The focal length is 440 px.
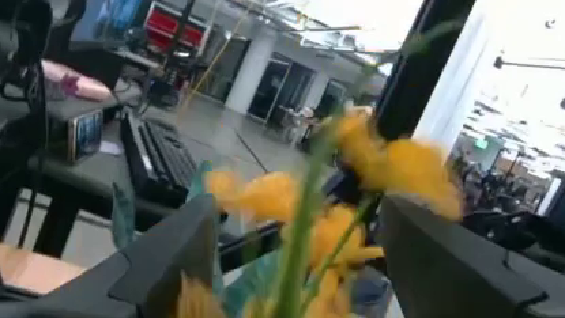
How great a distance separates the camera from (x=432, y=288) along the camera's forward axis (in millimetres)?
81

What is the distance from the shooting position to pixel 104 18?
0.789 m

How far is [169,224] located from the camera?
86 mm

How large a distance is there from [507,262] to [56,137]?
0.695m

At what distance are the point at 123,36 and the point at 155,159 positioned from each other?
0.436 metres

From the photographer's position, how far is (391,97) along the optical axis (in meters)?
0.382

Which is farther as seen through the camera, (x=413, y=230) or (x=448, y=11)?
(x=448, y=11)

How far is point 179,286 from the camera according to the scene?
2.80 inches

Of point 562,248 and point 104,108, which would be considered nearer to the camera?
point 562,248

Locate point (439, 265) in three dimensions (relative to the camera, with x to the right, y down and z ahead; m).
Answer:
(0.027, 0.019, 0.079)

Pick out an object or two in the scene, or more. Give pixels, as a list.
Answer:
- blooms (294,256)

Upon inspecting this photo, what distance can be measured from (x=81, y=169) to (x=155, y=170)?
11.3 centimetres

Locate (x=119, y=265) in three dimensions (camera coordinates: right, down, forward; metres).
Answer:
(-0.026, 0.017, 0.069)

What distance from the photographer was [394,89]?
0.380 meters

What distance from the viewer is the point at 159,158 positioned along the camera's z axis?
77.1cm

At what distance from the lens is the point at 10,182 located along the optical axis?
0.596 m

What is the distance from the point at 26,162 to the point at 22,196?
0.298 ft
